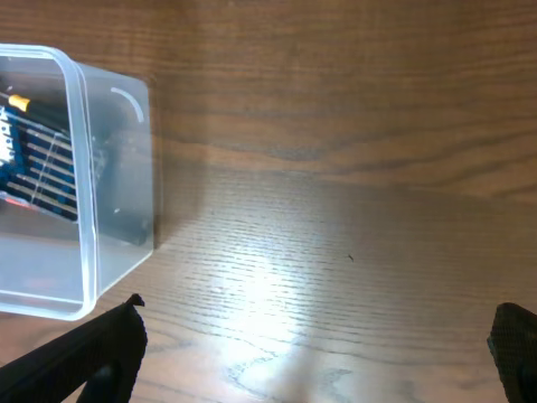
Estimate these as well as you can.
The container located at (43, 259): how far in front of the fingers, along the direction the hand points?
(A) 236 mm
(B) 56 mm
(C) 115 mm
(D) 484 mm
A
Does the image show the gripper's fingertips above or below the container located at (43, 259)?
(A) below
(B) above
A
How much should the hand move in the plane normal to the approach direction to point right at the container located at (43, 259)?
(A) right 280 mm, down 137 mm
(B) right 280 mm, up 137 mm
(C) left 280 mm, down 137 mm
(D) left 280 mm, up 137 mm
C
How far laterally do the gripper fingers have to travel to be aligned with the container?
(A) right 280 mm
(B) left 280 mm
B
